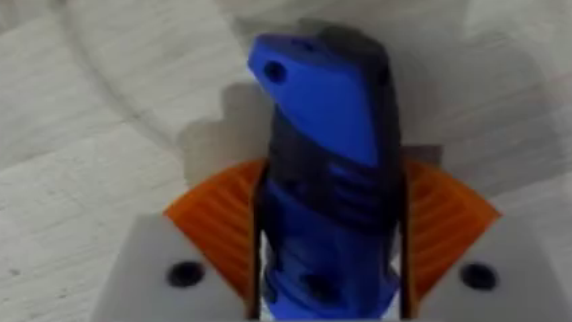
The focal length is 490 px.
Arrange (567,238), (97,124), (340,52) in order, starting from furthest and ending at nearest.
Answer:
(567,238)
(97,124)
(340,52)

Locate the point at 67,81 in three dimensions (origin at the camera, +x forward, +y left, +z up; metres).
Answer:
(0.185, 0.080, 0.029)

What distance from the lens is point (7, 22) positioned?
17.4 cm

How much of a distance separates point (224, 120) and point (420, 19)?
0.267 ft

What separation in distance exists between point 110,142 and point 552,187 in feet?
0.596

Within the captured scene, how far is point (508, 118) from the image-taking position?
18.5 cm

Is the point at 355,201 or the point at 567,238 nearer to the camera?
the point at 355,201

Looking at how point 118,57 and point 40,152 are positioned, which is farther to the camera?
point 40,152

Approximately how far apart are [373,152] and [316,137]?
21mm

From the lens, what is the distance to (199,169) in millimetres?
203

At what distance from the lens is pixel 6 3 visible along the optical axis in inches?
6.72

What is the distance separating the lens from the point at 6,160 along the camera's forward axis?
20.5cm

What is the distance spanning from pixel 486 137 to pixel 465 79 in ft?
0.090

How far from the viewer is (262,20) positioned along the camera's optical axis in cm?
16.9

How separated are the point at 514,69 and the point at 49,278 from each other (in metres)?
0.223

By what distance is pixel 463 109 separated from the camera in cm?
18.3

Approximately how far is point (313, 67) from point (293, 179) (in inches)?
1.60

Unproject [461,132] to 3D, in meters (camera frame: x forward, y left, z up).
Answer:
(0.189, -0.069, 0.011)

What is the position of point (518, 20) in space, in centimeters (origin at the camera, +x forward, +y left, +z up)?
(16.4, -8.1, 4.9)

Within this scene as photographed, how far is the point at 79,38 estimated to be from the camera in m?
0.176

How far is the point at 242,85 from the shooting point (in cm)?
18.3

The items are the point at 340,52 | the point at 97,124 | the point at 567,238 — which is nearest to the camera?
the point at 340,52

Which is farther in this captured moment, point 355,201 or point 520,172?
point 520,172
